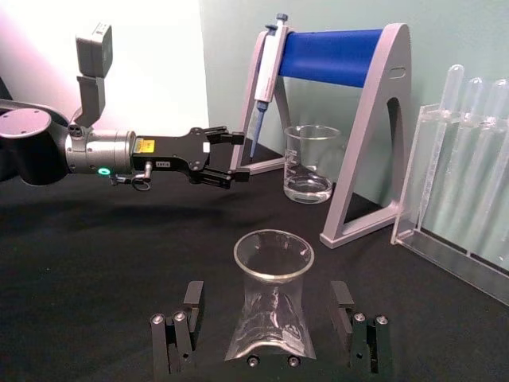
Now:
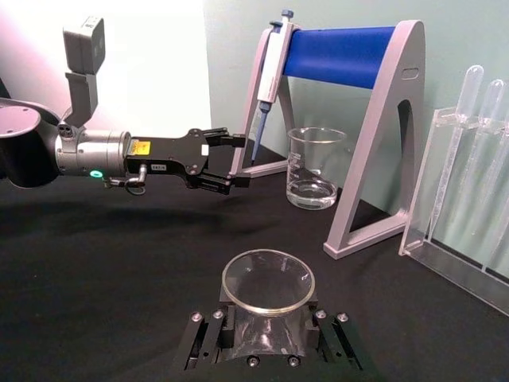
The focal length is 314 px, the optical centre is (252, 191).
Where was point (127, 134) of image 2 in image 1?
[132, 133]
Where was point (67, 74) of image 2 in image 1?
[78, 77]
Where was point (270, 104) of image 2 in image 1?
[266, 104]
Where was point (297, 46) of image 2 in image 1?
[291, 48]
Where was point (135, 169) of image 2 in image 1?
[140, 166]
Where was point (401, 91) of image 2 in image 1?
[389, 89]
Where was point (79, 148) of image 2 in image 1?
[88, 147]
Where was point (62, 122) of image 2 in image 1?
[72, 122]
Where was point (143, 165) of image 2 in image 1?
[148, 162]
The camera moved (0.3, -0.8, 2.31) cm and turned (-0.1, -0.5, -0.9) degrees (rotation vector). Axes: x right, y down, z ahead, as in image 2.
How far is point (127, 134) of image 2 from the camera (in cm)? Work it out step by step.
Match in image 1: (132, 133)
Lens distortion: small
With the camera's turn undone = (132, 133) rotated by (0.1, 0.5, 0.9) degrees = (136, 131)
Shift in x = 136 − 127 = 9 px, too small to triangulate
Depth by eye ≈ 38.1 cm
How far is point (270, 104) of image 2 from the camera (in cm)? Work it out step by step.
Match in image 1: (266, 104)
Lens distortion: small
With the camera's turn undone = (266, 104) rotated by (0.1, 0.5, 0.9) degrees = (270, 104)
Shift in x = 270 − 270 = 0 px, too small to triangulate
Depth by eye ≈ 50.6 cm
